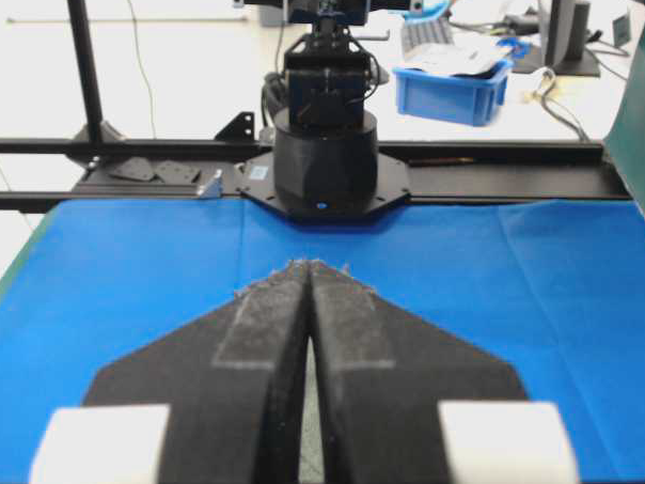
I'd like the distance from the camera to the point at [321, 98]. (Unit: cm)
It's about 69.7 cm away.
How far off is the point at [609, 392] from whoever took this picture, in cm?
The point at [609, 392] sits about 53.5 cm away.
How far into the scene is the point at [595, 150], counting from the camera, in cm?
It's roughly 89.8 cm from the lens.
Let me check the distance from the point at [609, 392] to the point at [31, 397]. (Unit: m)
roughly 0.531 m
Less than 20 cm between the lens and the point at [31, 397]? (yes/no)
Yes.
